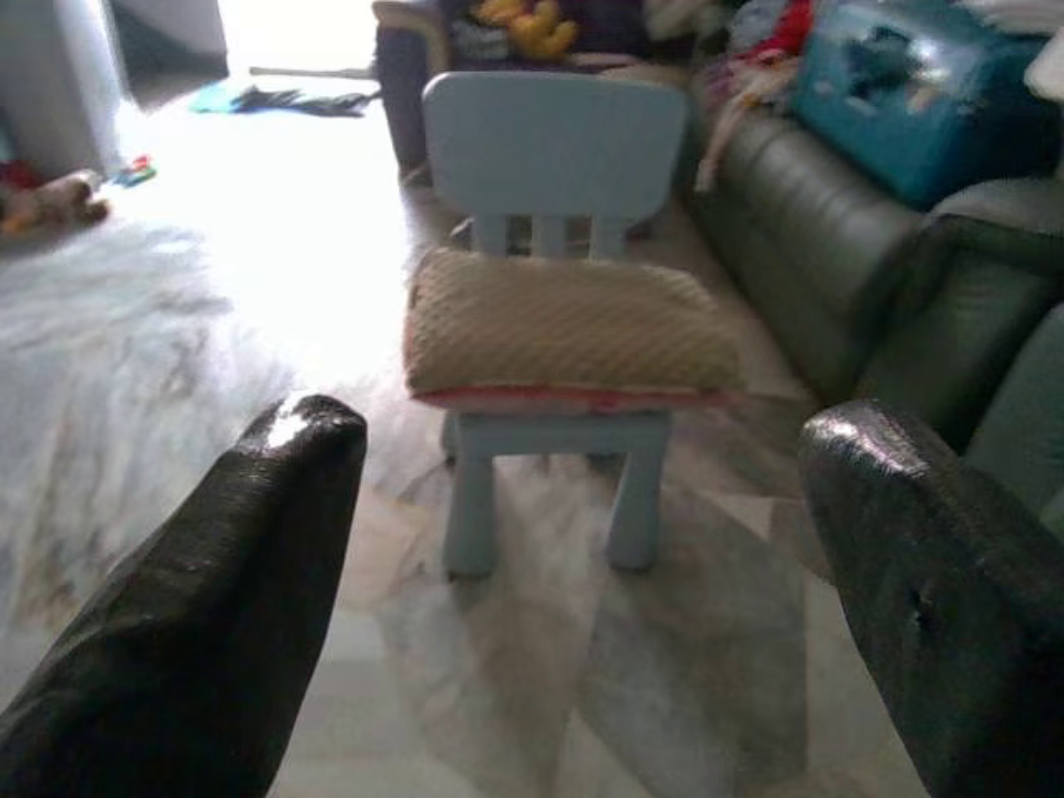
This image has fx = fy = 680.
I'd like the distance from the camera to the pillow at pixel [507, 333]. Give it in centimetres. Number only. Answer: 85.7
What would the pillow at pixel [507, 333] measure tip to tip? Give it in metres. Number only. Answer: 0.431
